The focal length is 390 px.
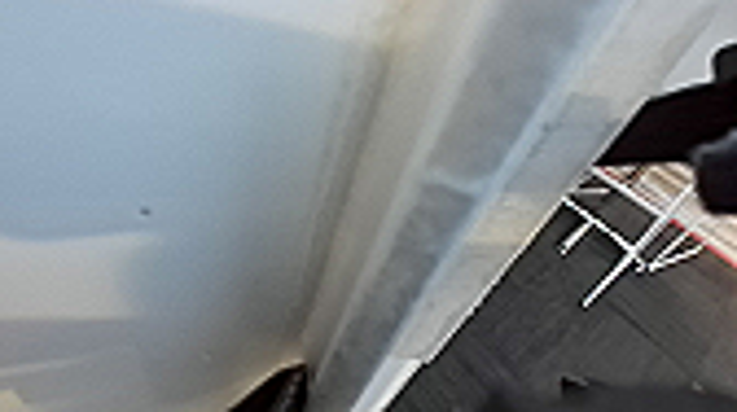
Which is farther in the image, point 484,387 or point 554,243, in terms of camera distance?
point 554,243

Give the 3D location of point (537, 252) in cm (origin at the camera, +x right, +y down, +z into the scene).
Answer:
(77.1, 15.6, 174.0)

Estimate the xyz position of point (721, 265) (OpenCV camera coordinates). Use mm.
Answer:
(1818, 246, 1981)

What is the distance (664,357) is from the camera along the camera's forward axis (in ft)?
4.78

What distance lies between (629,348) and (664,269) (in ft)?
2.11

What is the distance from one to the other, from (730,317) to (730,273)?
1.205ft

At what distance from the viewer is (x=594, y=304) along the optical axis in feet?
5.17

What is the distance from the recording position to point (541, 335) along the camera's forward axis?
140.7 centimetres

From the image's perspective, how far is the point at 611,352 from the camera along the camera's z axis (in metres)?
1.42

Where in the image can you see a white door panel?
[164,164]

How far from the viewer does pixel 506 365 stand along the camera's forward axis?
4.209ft

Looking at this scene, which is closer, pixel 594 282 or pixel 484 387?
pixel 484 387

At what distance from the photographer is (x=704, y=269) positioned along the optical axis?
1923 millimetres

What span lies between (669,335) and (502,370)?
0.81 m

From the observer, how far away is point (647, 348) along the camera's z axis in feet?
4.82

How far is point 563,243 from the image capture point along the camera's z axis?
5.959ft

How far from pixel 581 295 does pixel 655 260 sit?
0.60 metres
